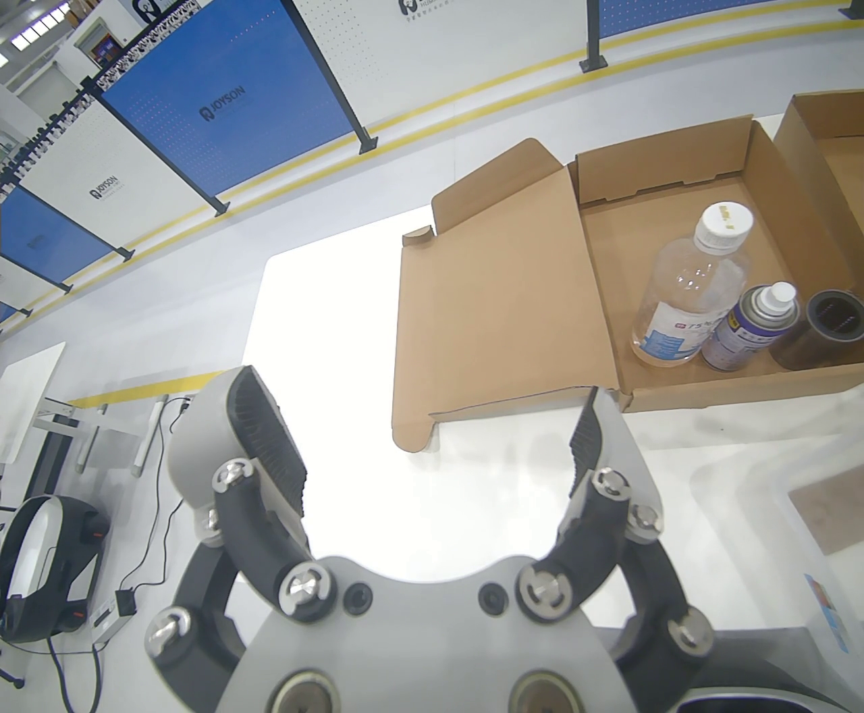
Question: Can you estimate how wide the bottle near <700, 273> actually is, in metres?
Answer: 0.062 meters

Question: Which has the larger depth value, the spray can near <763, 315> or the cardboard box near <517, 305>?
Answer: The cardboard box

Question: From where this photo was taken, how far away is the bottle near <700, 273>, in metres?
Answer: 0.224 meters

